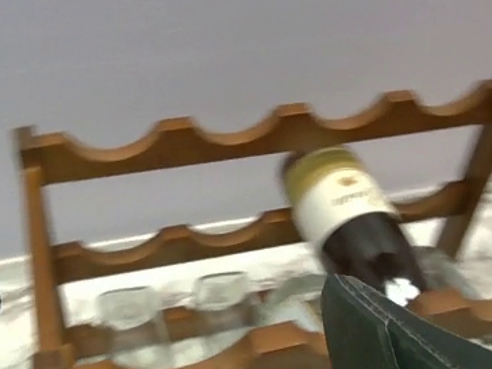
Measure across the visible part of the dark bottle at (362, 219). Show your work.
Real span ~ 7.2 cm
Edges: (317, 252), (389, 201)
Span in pixels = sqrt((389 - 317)**2 + (252 - 201)**2) = 88 px
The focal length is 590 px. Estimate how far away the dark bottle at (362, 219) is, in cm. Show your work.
Distance from the camera = focal length * real span / span in pixels = 590 * 7.2 / 88 = 48.3 cm
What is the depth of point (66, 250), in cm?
49.3
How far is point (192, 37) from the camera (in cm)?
58.2
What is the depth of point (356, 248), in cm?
45.9
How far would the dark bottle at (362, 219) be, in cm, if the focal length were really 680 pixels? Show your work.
Distance from the camera = focal length * real span / span in pixels = 680 * 7.2 / 88 = 55.6 cm
